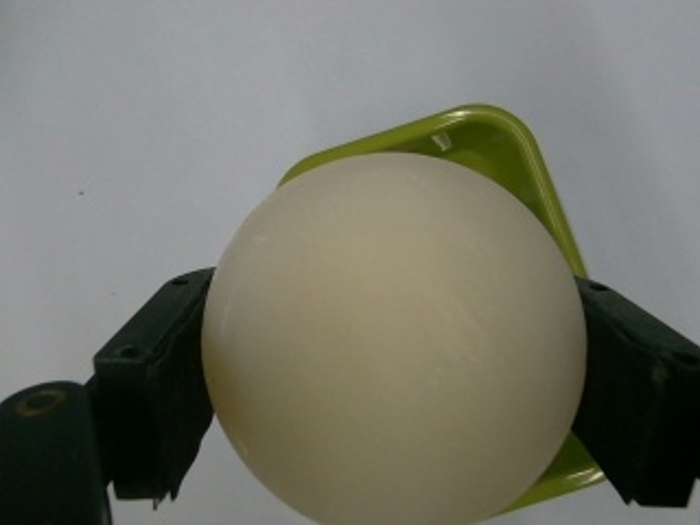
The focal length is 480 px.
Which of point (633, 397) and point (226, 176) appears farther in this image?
point (226, 176)

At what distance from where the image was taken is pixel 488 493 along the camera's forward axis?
7.3cm

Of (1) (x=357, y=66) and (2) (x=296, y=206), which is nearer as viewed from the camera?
(2) (x=296, y=206)

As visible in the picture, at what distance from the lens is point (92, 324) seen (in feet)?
0.64

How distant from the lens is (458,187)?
7.7 centimetres

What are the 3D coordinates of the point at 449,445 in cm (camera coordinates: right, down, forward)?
(1.5, 2.7, 7.1)

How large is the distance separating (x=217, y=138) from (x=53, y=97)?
3.08 inches

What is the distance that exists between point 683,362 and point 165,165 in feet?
0.63

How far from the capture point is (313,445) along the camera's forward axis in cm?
7.2

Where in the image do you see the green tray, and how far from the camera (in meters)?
(515,154), 0.164 meters

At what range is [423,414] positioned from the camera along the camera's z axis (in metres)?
0.07

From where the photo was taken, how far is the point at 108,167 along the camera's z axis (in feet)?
0.66

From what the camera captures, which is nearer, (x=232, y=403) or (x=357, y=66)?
(x=232, y=403)

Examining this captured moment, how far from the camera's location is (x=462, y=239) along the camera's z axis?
0.07m

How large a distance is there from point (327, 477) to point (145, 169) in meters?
0.17

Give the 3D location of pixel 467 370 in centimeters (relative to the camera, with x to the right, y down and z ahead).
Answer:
(1.7, 1.6, 7.0)

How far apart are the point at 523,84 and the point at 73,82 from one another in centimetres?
19.5

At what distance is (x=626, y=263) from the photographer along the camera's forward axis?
19.0cm
